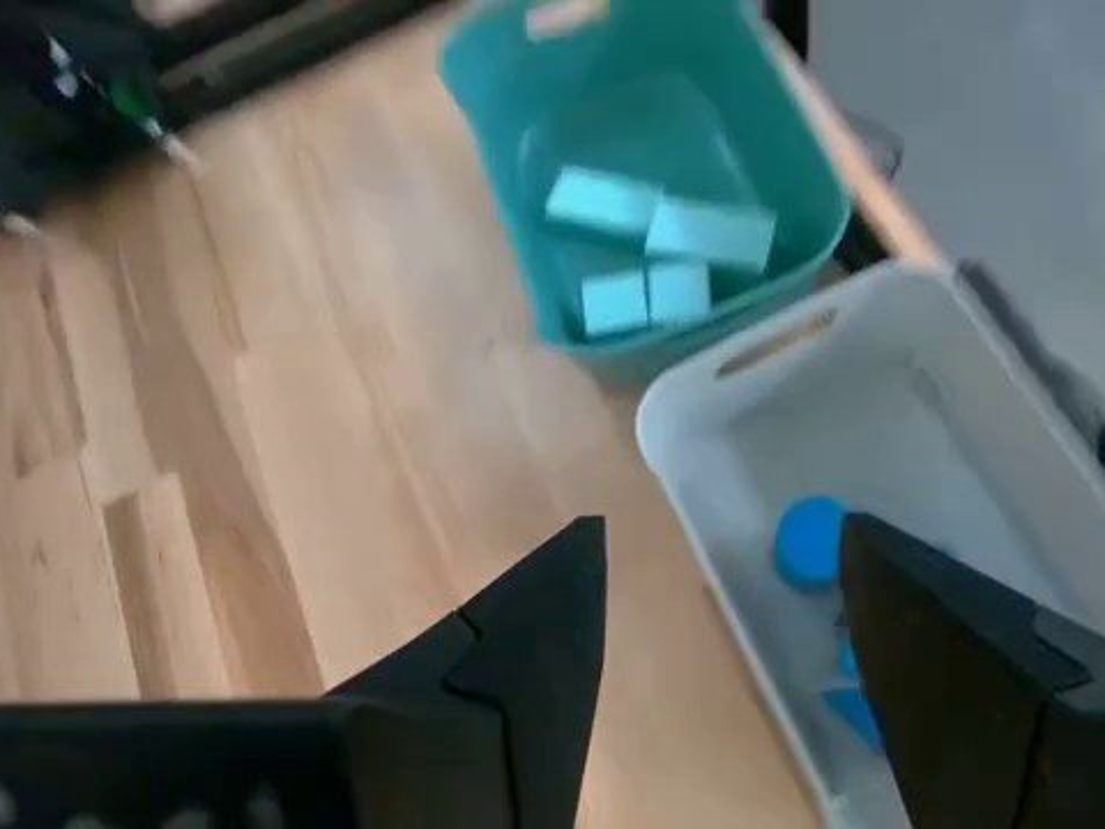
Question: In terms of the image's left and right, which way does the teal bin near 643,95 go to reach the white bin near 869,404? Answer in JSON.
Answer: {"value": "right"}

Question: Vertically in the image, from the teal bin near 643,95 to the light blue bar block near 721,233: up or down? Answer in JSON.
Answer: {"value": "down"}

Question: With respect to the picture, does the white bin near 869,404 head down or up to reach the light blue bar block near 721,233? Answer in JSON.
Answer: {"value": "up"}

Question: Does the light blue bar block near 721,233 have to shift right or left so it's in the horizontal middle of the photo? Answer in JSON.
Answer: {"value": "left"}

